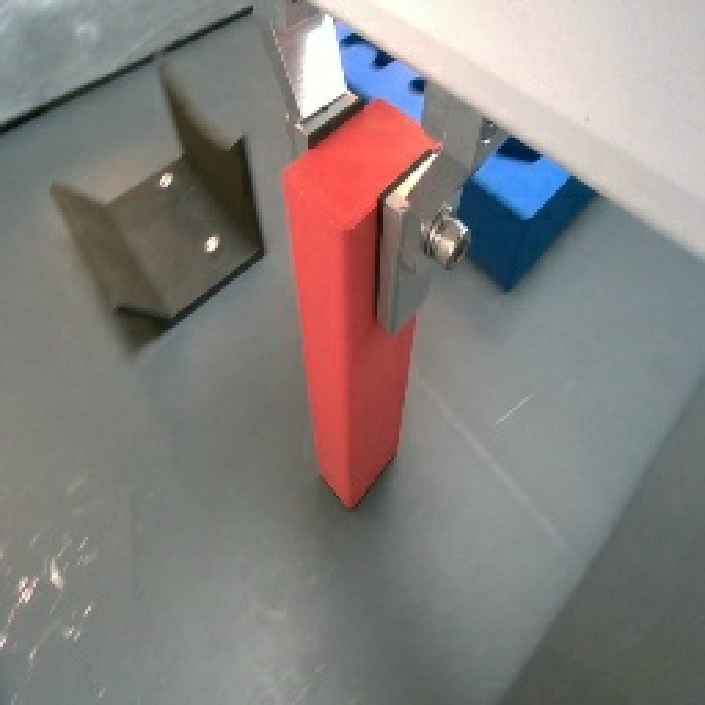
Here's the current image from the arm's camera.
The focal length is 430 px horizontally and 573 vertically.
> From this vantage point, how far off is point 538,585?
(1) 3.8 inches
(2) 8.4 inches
(2)
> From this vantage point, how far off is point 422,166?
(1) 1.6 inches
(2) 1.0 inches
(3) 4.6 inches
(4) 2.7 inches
(3)
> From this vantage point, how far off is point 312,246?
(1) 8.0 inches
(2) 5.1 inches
(2)
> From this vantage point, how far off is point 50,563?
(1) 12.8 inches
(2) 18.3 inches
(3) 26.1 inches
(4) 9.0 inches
(4)
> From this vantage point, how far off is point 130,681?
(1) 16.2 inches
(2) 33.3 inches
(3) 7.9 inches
(3)
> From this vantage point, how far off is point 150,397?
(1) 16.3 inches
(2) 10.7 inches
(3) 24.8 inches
(2)
